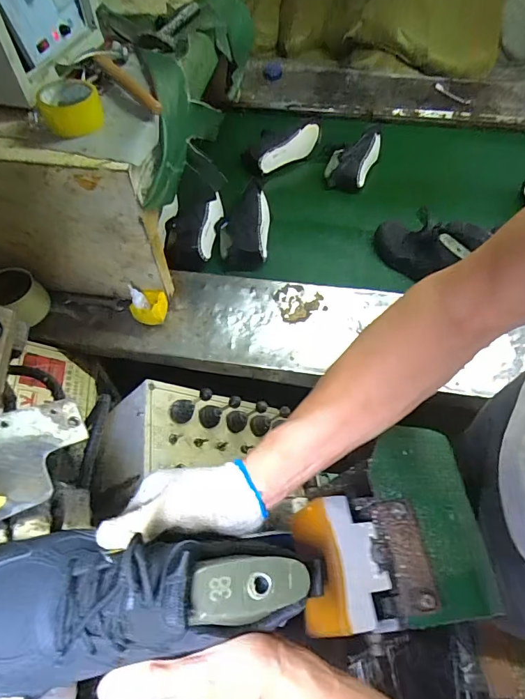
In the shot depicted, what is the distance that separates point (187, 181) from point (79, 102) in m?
0.26

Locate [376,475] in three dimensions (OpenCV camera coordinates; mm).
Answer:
(110, 121, 409)

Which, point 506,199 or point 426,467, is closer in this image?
point 426,467

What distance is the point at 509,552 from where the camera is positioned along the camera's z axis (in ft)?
1.90

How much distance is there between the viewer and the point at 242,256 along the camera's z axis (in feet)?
3.29

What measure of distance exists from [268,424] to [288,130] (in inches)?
37.27

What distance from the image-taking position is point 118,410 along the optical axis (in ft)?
2.50

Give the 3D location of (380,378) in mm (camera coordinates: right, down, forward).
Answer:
(104, 25, 373)

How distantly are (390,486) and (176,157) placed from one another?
71.9 cm

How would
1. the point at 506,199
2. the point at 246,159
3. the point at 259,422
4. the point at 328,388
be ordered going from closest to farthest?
the point at 328,388, the point at 259,422, the point at 246,159, the point at 506,199

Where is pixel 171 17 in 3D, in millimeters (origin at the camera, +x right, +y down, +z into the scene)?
(-202, -738, 903)

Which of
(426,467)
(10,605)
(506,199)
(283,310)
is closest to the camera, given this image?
(10,605)

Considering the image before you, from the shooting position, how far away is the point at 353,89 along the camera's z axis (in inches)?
52.80

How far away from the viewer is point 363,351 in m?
0.38

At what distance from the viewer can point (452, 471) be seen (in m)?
0.46

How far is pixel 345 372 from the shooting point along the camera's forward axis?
15.14 inches

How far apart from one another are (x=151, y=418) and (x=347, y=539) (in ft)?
1.33

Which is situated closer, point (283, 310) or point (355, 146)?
point (283, 310)

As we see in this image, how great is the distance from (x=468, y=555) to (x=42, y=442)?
399mm

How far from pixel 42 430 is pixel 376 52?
198.5 centimetres

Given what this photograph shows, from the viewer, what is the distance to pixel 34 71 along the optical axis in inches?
28.63

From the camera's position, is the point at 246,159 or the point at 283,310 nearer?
the point at 283,310

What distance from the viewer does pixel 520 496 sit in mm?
474
